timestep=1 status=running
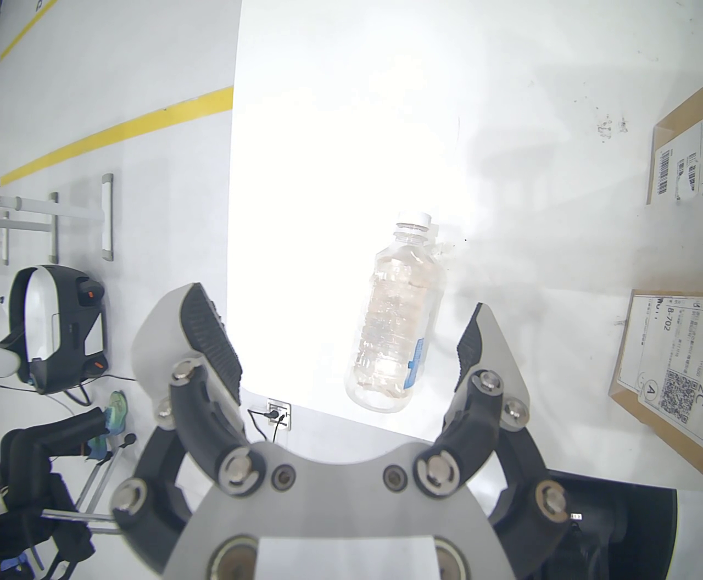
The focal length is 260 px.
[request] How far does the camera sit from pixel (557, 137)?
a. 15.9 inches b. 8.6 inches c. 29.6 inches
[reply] b
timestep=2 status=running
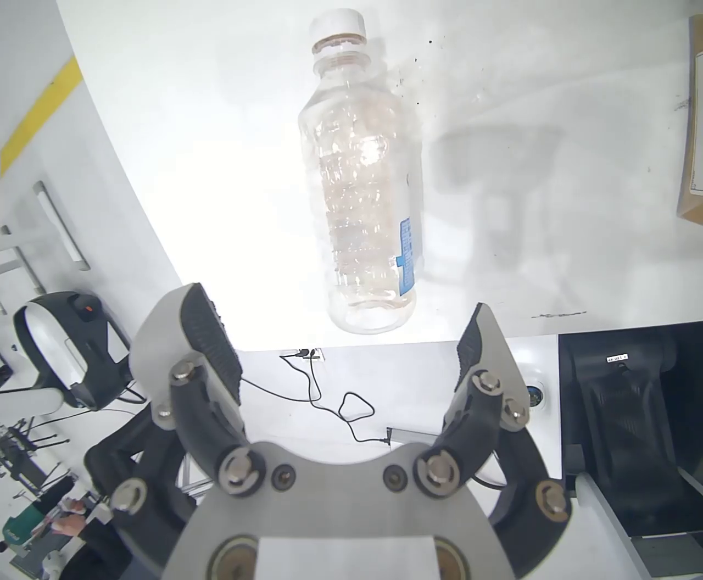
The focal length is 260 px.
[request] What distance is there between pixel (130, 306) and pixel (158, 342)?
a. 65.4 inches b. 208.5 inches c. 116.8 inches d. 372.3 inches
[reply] a
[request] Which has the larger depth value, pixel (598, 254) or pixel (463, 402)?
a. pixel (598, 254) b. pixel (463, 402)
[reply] a
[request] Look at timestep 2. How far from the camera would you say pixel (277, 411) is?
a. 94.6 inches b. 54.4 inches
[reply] b
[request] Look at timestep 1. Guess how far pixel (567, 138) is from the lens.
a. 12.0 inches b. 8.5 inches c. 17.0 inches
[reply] b
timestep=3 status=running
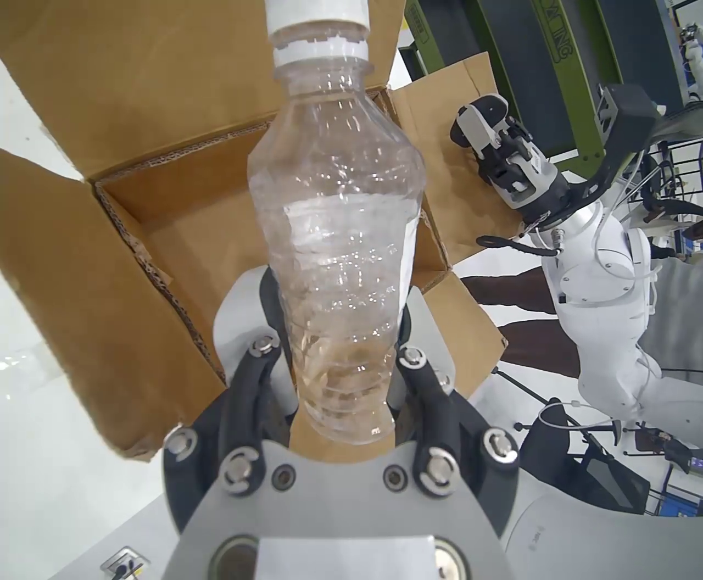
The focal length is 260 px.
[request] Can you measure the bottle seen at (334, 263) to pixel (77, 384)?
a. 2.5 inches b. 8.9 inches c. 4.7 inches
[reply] c
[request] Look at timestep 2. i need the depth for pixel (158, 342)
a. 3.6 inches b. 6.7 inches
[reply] a
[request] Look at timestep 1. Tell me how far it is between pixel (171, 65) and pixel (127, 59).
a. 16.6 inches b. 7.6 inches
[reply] a
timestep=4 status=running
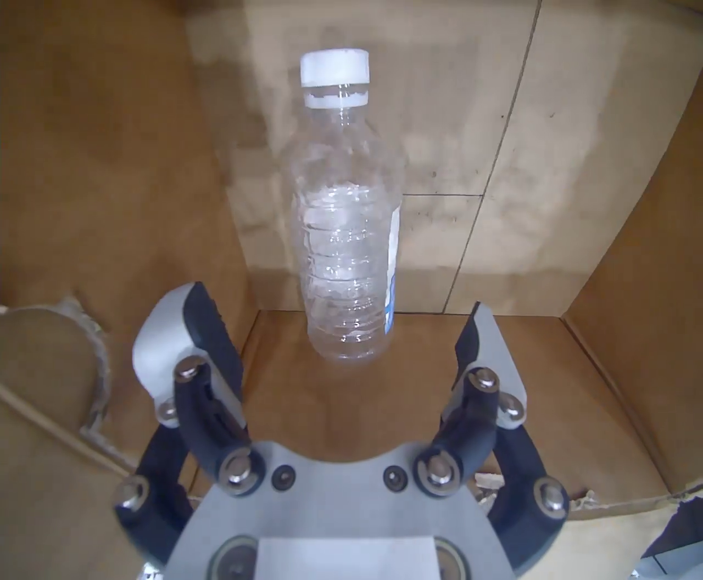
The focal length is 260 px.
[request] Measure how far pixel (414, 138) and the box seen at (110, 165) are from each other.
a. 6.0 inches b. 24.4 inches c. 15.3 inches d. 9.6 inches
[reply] a
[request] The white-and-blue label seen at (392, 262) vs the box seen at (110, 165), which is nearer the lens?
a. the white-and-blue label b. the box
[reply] b
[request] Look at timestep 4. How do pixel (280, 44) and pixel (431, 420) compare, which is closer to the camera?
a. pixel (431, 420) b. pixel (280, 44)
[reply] b
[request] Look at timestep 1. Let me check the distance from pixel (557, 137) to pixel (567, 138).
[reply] 0.3 inches
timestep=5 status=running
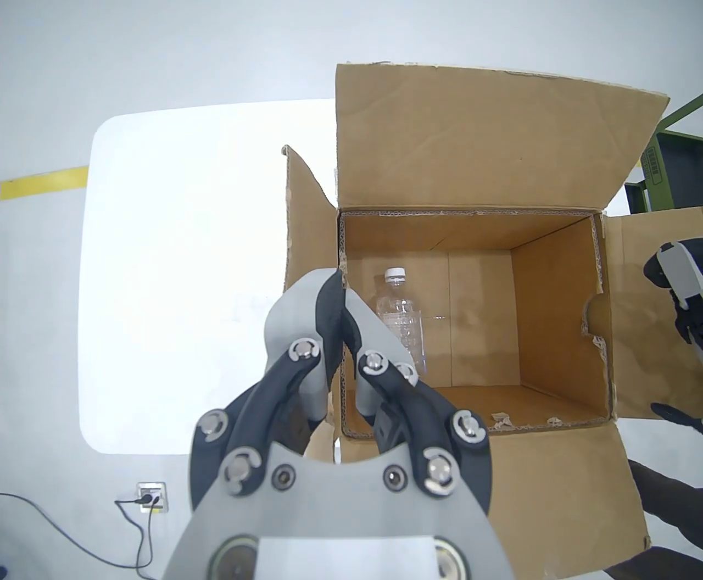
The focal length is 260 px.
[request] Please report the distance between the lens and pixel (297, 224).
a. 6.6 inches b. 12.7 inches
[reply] a
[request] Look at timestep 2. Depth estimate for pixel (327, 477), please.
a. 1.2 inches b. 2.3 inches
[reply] b
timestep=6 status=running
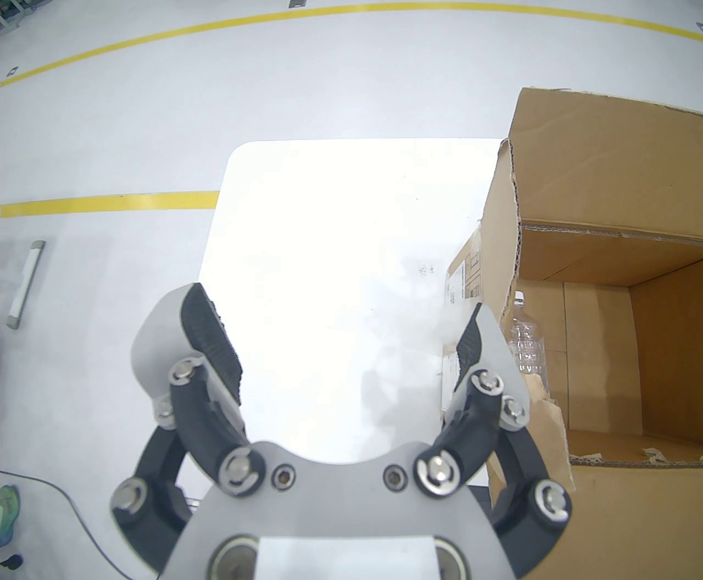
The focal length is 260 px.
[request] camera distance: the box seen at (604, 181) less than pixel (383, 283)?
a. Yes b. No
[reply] a
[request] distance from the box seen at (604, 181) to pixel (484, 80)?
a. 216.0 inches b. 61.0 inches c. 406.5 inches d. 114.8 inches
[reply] b
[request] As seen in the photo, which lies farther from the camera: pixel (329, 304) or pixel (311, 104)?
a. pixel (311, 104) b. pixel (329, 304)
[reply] a
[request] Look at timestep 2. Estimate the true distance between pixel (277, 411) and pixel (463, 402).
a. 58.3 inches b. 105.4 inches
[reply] a
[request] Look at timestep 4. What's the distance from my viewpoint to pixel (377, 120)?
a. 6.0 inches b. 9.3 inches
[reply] a
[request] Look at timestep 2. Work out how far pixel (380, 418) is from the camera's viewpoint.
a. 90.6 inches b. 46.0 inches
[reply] b
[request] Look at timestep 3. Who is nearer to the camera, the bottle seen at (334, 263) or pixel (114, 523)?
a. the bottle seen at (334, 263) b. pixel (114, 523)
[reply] a
